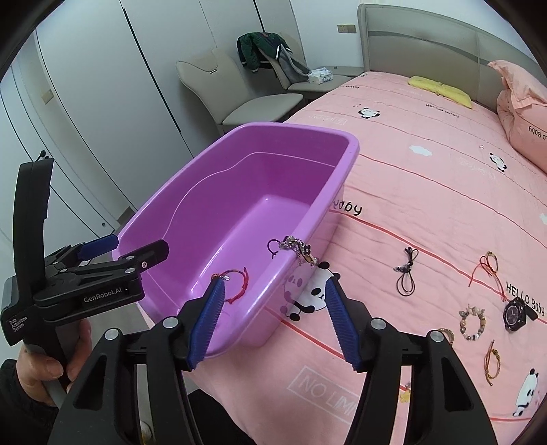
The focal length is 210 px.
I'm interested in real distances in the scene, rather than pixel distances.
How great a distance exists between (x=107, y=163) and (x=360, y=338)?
4.288 feet

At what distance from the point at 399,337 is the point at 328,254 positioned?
0.314m

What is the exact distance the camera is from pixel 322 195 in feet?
0.710

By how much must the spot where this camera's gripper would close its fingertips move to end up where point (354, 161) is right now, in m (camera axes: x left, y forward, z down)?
(-0.104, 0.124, -0.133)

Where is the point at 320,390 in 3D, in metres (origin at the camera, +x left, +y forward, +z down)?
(-0.066, 0.238, 0.228)

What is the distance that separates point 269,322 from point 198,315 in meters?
0.193

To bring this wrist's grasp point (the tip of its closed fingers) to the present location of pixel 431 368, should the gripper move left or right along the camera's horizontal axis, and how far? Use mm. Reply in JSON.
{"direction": "right", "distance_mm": 57}

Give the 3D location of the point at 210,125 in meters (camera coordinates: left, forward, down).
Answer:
(0.440, 1.243, -0.729)

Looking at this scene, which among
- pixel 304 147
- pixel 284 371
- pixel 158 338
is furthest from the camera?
pixel 304 147

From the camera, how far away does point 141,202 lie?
1.121 metres

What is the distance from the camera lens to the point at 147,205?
28.4cm

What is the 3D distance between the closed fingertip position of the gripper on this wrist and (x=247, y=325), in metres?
0.051

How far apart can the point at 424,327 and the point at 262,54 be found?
5.312ft

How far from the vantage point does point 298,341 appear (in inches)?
11.60

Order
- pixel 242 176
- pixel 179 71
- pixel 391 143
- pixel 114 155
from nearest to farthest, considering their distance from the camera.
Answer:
pixel 242 176 < pixel 391 143 < pixel 179 71 < pixel 114 155

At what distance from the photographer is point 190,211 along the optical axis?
14.08 inches

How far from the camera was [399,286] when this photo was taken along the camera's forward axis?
0.305 m

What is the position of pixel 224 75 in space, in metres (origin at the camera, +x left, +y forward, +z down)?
(0.308, 0.985, -0.963)

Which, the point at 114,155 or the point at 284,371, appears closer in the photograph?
the point at 284,371

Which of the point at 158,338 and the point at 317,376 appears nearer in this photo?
the point at 158,338

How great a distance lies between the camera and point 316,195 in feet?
1.363

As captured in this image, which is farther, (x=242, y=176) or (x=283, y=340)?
(x=242, y=176)

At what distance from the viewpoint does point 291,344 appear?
294mm

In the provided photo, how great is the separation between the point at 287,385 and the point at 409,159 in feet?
2.052

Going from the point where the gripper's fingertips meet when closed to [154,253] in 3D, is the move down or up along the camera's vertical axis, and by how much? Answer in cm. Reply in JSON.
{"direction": "up", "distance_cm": 2.1}

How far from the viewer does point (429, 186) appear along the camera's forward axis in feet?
1.379

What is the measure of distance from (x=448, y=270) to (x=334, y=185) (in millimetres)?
297
